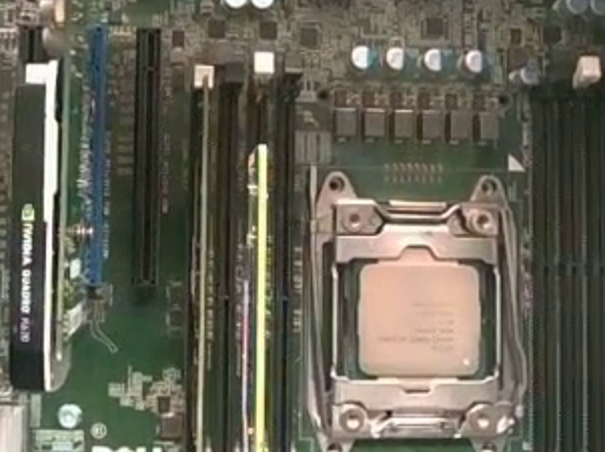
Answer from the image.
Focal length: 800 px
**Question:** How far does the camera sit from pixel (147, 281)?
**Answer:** 26.9 cm

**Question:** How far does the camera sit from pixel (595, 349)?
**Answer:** 30.1 cm

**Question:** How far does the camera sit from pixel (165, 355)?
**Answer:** 27.7 cm

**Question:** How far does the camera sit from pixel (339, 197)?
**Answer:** 28.7 cm

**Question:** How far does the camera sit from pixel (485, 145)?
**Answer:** 29.8 cm

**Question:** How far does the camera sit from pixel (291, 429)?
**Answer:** 28.0 cm

